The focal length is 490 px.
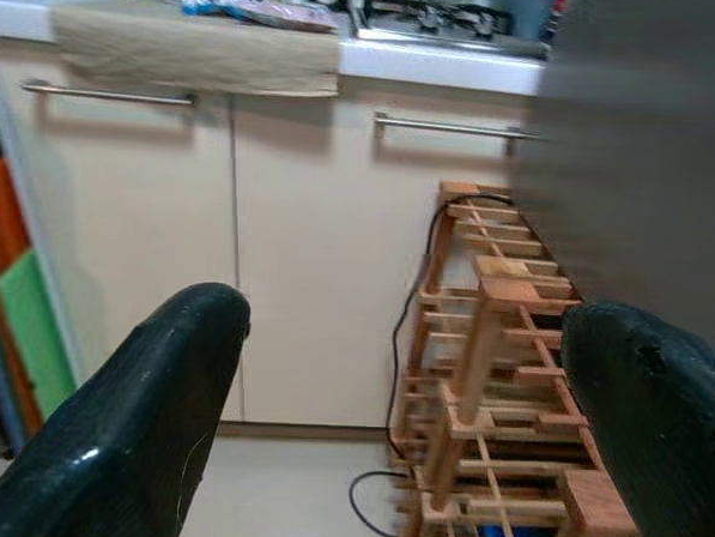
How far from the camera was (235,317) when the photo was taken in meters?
0.094

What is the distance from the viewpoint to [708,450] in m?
0.061

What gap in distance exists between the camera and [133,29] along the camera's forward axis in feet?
1.867

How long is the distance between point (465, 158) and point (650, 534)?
2.074 ft

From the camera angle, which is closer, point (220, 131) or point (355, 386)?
point (220, 131)

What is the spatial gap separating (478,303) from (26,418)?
753mm

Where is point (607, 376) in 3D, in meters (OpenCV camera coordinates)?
(0.044, 0.019, 0.084)

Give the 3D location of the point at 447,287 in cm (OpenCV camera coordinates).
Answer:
(14.1, 2.9, 76.4)

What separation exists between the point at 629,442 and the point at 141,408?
0.244 ft

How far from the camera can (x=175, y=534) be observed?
74mm

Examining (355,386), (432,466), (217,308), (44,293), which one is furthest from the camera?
(355,386)

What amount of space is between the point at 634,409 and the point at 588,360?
0.015 metres

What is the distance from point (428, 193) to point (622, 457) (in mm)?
633

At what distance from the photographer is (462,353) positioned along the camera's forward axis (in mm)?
520

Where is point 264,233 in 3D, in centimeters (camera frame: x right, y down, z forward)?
(-14.0, -5.3, 72.0)

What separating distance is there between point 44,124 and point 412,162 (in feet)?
1.597

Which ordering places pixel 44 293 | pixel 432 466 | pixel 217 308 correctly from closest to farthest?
1. pixel 217 308
2. pixel 432 466
3. pixel 44 293

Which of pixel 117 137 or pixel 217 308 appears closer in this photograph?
pixel 217 308

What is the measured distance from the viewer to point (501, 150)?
661mm

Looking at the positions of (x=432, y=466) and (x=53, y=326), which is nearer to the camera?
(x=432, y=466)

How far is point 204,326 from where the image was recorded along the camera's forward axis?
0.080m

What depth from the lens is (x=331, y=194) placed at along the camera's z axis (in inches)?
27.26

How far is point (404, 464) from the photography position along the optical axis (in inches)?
38.03
